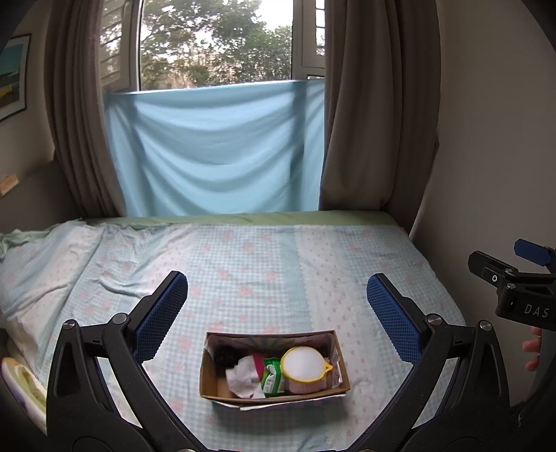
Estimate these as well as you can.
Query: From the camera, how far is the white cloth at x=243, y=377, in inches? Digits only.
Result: 15.3
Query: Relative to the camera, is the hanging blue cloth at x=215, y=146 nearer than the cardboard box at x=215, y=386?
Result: nope
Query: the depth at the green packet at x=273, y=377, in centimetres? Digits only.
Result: 38.4
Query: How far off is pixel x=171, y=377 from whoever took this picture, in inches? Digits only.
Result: 15.5
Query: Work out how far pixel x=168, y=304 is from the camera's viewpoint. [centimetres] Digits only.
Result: 9.1
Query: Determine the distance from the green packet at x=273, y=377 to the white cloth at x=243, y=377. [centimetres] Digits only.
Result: 7.1
